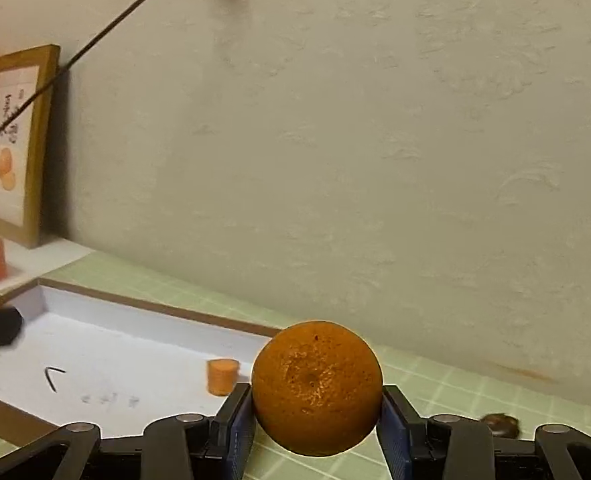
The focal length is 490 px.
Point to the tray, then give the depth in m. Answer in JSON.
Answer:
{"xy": [97, 343], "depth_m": 0.506}

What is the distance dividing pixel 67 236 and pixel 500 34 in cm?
77.6

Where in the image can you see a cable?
(104, 35)

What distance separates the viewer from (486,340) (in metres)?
0.506

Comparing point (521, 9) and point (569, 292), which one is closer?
point (521, 9)

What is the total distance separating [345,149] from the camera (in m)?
0.546

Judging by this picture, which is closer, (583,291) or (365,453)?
(365,453)

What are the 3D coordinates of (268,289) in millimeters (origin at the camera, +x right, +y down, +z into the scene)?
(-35, 63, 644)

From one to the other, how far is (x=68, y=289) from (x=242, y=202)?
0.798 ft

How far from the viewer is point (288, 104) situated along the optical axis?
571 millimetres

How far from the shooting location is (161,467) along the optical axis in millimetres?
76

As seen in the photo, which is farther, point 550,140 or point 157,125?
point 157,125

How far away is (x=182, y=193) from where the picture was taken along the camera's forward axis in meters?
0.686

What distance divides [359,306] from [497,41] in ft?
1.089

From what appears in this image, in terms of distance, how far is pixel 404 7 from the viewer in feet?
1.554

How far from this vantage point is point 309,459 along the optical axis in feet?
1.197

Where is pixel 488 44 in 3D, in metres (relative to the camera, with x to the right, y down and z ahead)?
(0.186, -0.194, 0.439)

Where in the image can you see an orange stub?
(222, 375)

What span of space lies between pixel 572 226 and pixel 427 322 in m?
0.193

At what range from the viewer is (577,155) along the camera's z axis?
41.8 centimetres
